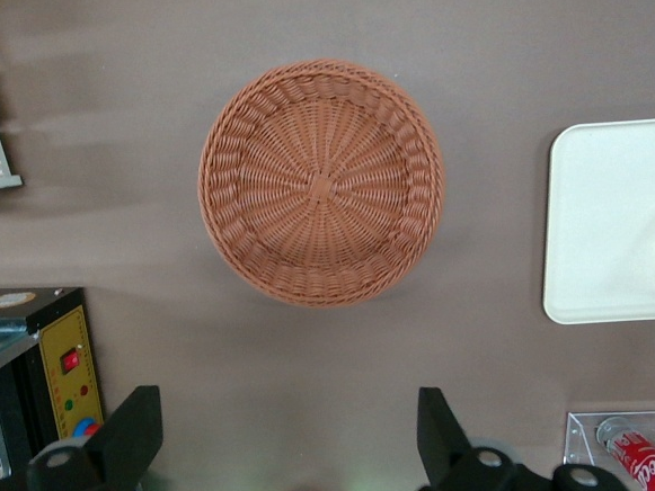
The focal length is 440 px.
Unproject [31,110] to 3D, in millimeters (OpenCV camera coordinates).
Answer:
(-387, -176, 568)

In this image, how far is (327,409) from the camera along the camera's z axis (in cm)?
64.7

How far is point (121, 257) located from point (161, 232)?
7.1 cm

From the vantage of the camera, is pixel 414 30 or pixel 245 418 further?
pixel 245 418

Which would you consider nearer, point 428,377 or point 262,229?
point 262,229

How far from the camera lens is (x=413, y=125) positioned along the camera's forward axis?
500 millimetres

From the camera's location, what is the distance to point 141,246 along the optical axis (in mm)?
602

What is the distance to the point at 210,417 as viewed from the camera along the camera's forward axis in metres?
0.656

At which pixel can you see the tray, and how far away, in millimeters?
[604, 224], 575 millimeters

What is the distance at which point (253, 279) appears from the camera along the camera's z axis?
550 mm

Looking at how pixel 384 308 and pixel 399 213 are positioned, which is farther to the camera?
pixel 384 308

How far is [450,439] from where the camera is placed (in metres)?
0.113

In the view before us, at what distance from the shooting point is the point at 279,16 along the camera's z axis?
53.5 centimetres

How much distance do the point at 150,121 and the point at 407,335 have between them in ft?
1.479

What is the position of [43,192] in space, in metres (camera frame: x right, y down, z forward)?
(-0.386, -0.073, 0.590)

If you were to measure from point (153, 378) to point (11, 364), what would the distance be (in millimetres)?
193

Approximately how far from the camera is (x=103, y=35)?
0.546 m

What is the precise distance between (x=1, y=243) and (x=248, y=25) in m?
0.454
